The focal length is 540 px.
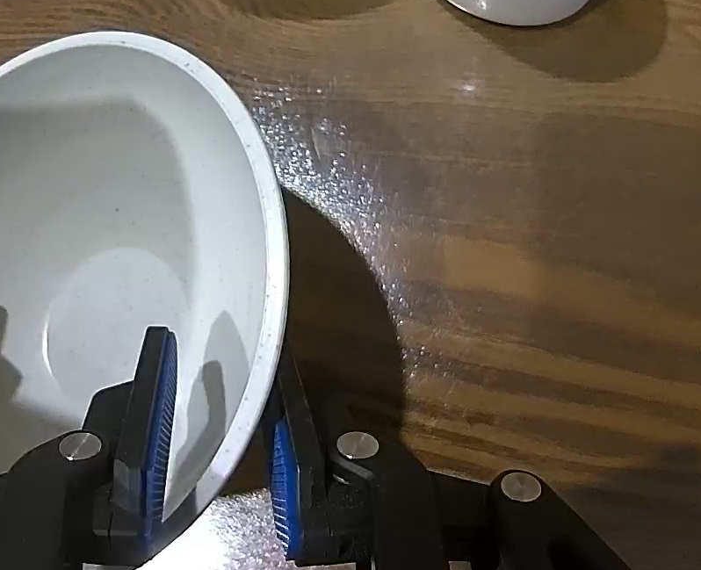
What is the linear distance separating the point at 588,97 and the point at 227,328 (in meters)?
0.136

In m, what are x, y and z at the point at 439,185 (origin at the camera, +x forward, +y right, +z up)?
(0.162, 0.028, 0.029)

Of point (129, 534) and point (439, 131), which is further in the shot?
point (439, 131)

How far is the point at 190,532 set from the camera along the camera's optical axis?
146 millimetres

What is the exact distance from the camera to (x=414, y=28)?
176mm

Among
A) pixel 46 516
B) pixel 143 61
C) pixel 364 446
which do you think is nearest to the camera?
pixel 46 516

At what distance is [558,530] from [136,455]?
0.065 m

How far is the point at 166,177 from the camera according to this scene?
14.4cm

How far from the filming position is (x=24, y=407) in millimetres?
143

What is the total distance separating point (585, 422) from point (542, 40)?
0.124 m

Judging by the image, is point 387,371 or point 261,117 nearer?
point 387,371

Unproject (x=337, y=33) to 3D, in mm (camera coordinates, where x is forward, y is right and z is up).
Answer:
(179, -2, 89)

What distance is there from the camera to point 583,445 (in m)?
0.141

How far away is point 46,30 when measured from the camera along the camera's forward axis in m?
0.200

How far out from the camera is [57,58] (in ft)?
0.402

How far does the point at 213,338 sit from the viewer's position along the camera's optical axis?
14.1 centimetres

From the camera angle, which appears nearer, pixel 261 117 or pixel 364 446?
pixel 364 446

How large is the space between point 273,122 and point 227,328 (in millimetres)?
75

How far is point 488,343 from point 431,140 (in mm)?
65

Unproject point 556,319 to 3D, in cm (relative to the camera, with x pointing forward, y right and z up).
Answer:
(15.0, 6.0, -1.1)

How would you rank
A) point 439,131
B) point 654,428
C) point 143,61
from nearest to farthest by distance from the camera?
point 143,61 → point 654,428 → point 439,131

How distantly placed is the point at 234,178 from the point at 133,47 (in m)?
0.041

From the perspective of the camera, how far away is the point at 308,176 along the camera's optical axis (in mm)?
168
